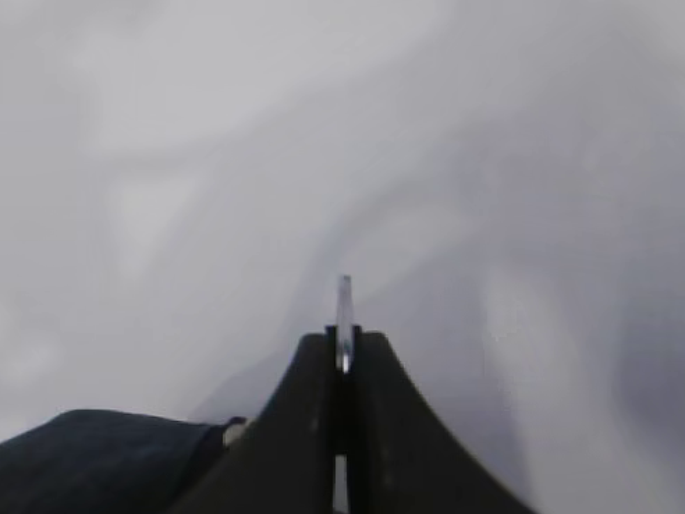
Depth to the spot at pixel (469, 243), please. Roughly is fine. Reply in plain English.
Seen from the camera, the spot at pixel (469, 243) lies at a depth of 0.25 m.

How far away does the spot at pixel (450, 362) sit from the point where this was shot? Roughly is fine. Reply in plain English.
In camera coordinates, the spot at pixel (450, 362) has a depth of 0.24 m.

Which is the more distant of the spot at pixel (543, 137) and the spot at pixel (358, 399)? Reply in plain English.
Of the spot at pixel (543, 137) and the spot at pixel (358, 399), the more remote from the camera is the spot at pixel (543, 137).

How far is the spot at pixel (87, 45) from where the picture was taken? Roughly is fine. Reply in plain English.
From where the picture was taken, the spot at pixel (87, 45) is about 0.34 m away.

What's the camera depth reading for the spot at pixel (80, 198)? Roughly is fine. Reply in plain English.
The spot at pixel (80, 198) has a depth from the camera of 0.31 m.

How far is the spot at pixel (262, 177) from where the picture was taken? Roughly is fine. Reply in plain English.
The depth of the spot at pixel (262, 177) is 0.28 m.

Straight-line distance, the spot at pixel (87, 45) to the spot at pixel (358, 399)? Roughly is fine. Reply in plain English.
The real-world distance between the spot at pixel (87, 45) and the spot at pixel (358, 399) is approximately 0.30 m.

